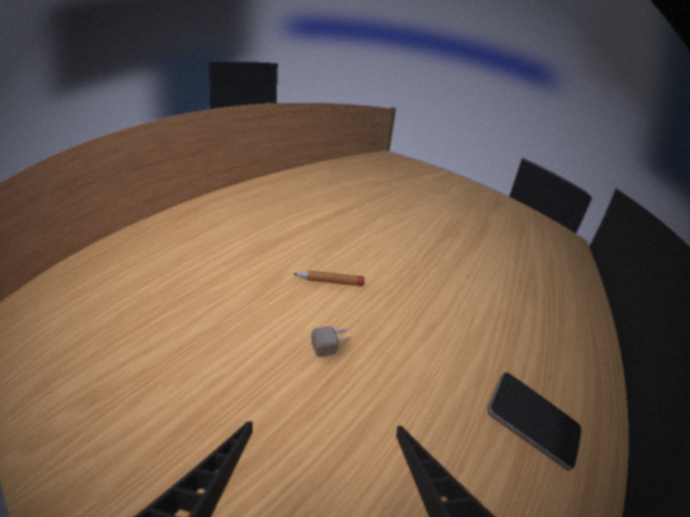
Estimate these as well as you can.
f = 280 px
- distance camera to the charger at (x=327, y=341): 294 mm
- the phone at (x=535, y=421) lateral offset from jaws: Right 249 mm
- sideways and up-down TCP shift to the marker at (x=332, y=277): Right 8 mm / up 95 mm
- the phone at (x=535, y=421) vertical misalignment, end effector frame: Down 71 mm
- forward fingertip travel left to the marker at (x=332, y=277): 255 mm
